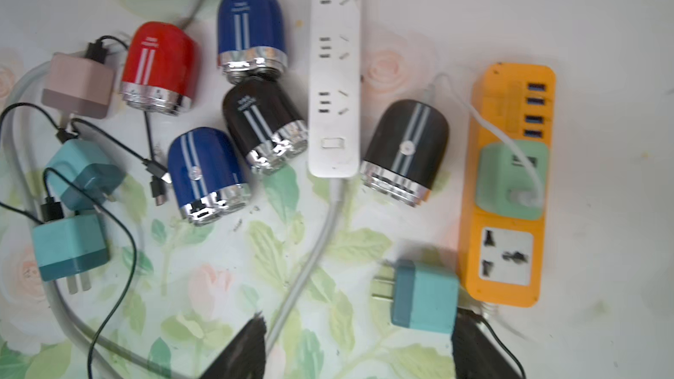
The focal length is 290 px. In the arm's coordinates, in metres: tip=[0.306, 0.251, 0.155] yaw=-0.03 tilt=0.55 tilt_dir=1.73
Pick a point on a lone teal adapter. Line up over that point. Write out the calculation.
Lone teal adapter: pixel (424, 297)
Where the gripper would land: (381, 244)
Offset right in the image ≈ 0.033 m
Offset up in the image ≈ -0.029 m
Image right, in the arm's axes = (cos(yaw), sin(yaw)) = (cos(-0.03), sin(-0.03)) = (1.000, -0.030)
Image up, in the arm's axes = (-sin(yaw), cos(yaw)) = (0.030, 1.000)
Move = offset right × image right + offset up × image up = 0.033 × (1.000, -0.030) + (-0.029) × (0.030, 1.000) = (0.032, -0.030) m
Target = tip + move = (0.306, 0.251) + (0.032, -0.030) = (0.338, 0.221) m
Length of the move = √(0.032² + (-0.030)²) = 0.044 m
Lined up before moving (within 0.02 m)? 0.044 ≥ 0.02, so no
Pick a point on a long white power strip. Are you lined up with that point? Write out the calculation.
Long white power strip: pixel (335, 29)
Where the gripper would land: (381, 244)
Offset right in the image ≈ -0.034 m
Offset up in the image ≈ 0.159 m
Image right, in the arm's axes = (cos(yaw), sin(yaw)) = (cos(-0.03), sin(-0.03)) = (1.000, -0.030)
Image up, in the arm's axes = (-sin(yaw), cos(yaw)) = (0.030, 1.000)
Move = offset right × image right + offset up × image up = -0.034 × (1.000, -0.030) + 0.159 × (0.030, 1.000) = (-0.029, 0.160) m
Target = tip + move = (0.306, 0.251) + (-0.029, 0.160) = (0.277, 0.411) m
Length of the move = √((-0.029)² + 0.160²) = 0.163 m
Lined up (within 0.02 m)? 0.163 ≥ 0.02, so no
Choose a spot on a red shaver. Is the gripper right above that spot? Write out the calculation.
Red shaver: pixel (159, 65)
Where the gripper would land: (381, 244)
Offset right in the image ≈ -0.178 m
Offset up in the image ≈ 0.136 m
Image right, in the arm's axes = (cos(yaw), sin(yaw)) = (cos(-0.03), sin(-0.03)) = (1.000, -0.030)
Image up, in the arm's axes = (-sin(yaw), cos(yaw)) = (0.030, 1.000)
Move = offset right × image right + offset up × image up = -0.178 × (1.000, -0.030) + 0.136 × (0.030, 1.000) = (-0.174, 0.141) m
Target = tip + move = (0.306, 0.251) + (-0.174, 0.141) = (0.132, 0.392) m
Length of the move = √((-0.174)² + 0.141²) = 0.224 m
Lined up (within 0.02 m)? 0.224 ≥ 0.02, so no
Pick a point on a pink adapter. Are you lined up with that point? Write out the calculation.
Pink adapter: pixel (80, 87)
Where the gripper would land: (381, 244)
Offset right in the image ≈ -0.261 m
Offset up in the image ≈ 0.124 m
Image right, in the arm's axes = (cos(yaw), sin(yaw)) = (cos(-0.03), sin(-0.03)) = (1.000, -0.030)
Image up, in the arm's axes = (-sin(yaw), cos(yaw)) = (0.030, 1.000)
Move = offset right × image right + offset up × image up = -0.261 × (1.000, -0.030) + 0.124 × (0.030, 1.000) = (-0.257, 0.132) m
Target = tip + move = (0.306, 0.251) + (-0.257, 0.132) = (0.049, 0.383) m
Length of the move = √((-0.257)² + 0.132²) = 0.289 m
Lined up (within 0.02 m)? 0.289 ≥ 0.02, so no
